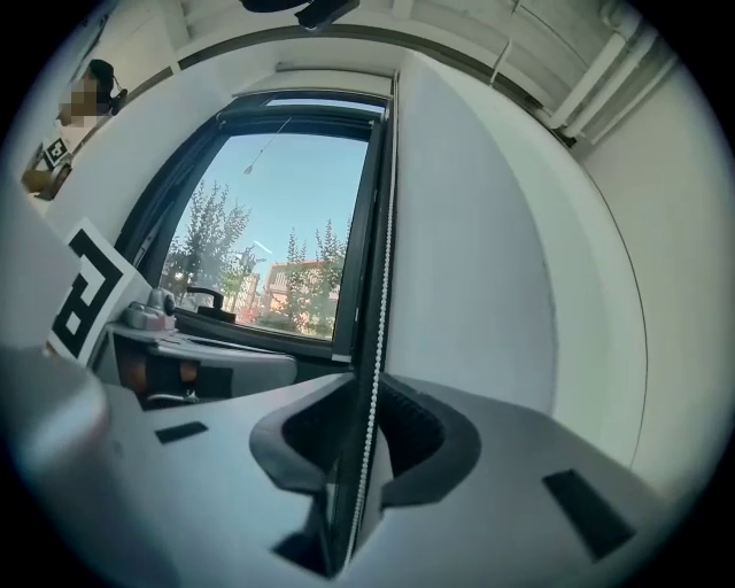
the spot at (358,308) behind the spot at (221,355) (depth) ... 226 millimeters
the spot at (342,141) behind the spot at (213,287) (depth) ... 140 millimeters
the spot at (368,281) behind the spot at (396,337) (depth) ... 85 millimeters
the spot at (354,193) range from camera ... 456 millimeters
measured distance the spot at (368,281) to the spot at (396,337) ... 123 millimeters
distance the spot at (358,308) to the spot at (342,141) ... 595 millimeters
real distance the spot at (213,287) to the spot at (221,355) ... 419 millimeters
